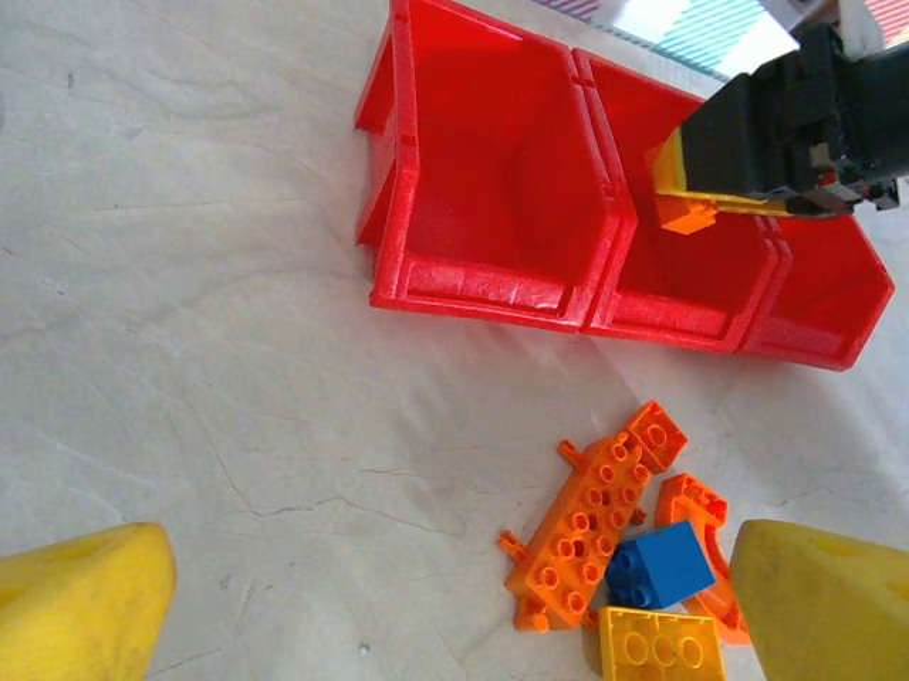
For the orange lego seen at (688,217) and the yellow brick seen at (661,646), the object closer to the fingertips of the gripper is the yellow brick.
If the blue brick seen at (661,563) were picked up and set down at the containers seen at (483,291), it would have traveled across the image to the left.
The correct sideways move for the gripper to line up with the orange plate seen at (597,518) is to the right.
